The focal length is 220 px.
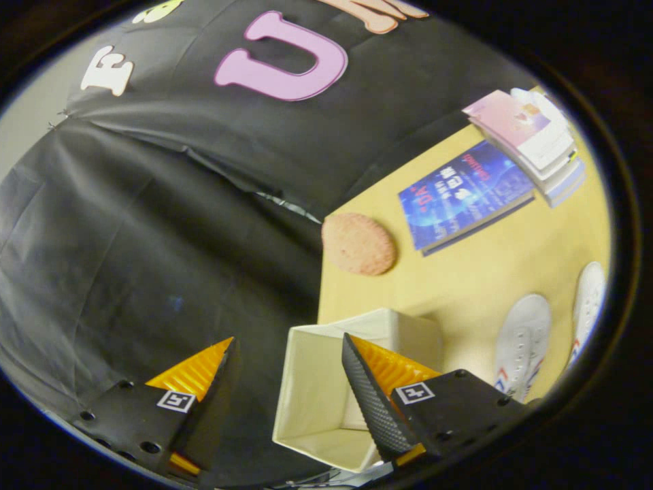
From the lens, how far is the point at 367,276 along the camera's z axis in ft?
1.619

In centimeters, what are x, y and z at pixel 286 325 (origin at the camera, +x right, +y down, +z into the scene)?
(-11.0, 26.6, 59.5)

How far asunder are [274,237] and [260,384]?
517 millimetres

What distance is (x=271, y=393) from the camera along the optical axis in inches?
18.60

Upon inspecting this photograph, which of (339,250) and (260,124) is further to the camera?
(260,124)

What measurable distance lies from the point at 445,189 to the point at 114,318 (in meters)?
0.811

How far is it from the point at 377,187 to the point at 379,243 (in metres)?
0.268

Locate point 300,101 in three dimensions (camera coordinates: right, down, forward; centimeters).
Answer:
(-5.0, -45.0, 48.9)

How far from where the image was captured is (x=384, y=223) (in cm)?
52.7

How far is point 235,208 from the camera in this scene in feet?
2.168

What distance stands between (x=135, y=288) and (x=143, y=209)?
26.6 centimetres

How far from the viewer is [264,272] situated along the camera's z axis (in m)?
0.638

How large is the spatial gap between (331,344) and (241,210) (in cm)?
53.3

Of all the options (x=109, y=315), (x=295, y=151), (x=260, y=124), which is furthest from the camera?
(x=295, y=151)

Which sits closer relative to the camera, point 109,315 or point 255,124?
point 109,315

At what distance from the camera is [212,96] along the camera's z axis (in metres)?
0.447

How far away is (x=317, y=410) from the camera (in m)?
0.286

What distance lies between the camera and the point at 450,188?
0.366 m

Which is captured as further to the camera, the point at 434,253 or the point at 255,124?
the point at 255,124

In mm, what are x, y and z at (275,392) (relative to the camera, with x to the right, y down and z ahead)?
(-121, 470, 480)

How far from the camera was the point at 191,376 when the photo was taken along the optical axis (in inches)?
2.95

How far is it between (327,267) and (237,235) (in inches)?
11.51

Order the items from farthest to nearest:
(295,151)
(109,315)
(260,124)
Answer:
(295,151), (260,124), (109,315)
